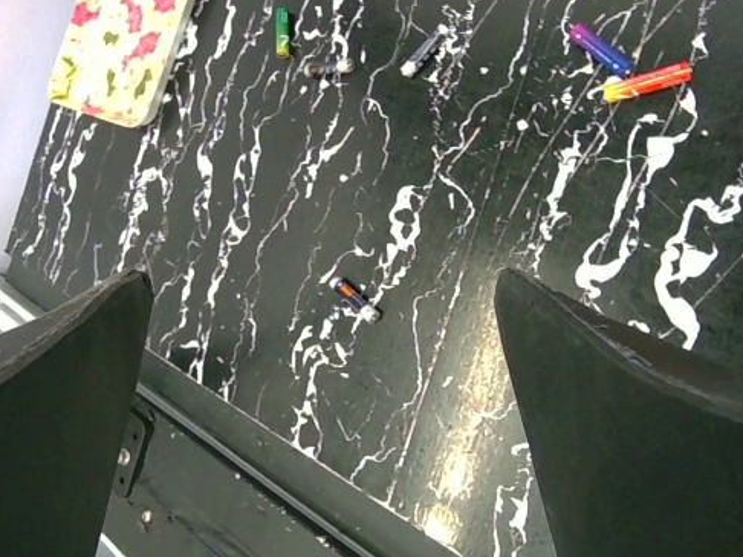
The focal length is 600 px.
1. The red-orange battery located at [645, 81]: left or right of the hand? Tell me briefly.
Right, no doubt.
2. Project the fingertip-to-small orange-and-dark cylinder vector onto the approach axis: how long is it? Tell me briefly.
Still 13.9 cm.
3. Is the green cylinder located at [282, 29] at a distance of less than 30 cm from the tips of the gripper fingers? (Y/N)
N
